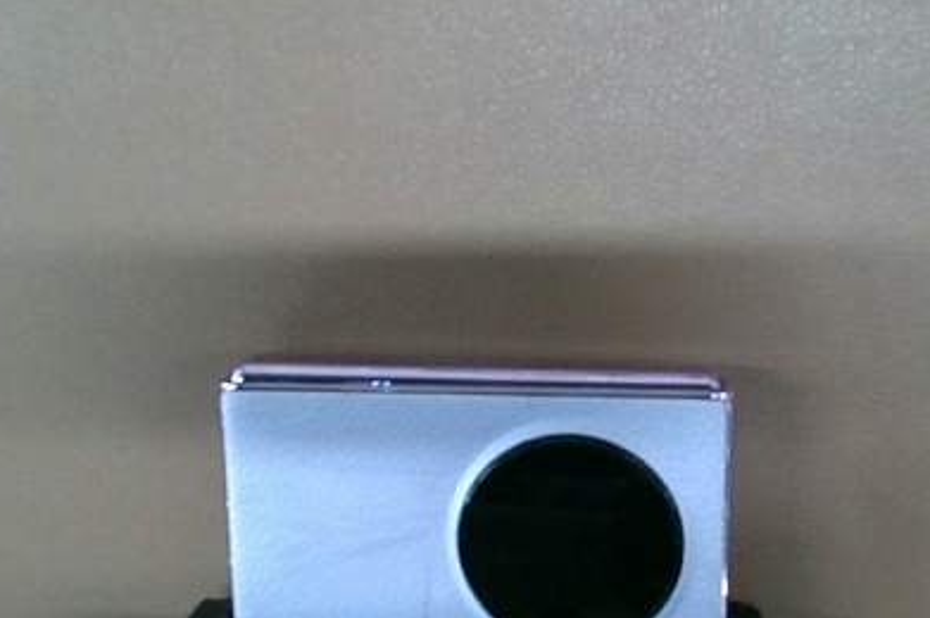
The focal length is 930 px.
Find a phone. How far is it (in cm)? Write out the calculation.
Location: (479, 552)
Opposite edges: (233, 603), (723, 615)
Span in the image = √((723 - 233)² + (615 - 603)²) = 490 px
Actual span ≈ 7.0 cm
Depth = focal length × actual span / span in the image = 930 × 7.0 / 490 = 13.3 cm
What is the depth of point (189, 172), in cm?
14.3
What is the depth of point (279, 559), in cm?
13.1
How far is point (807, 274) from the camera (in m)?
0.14
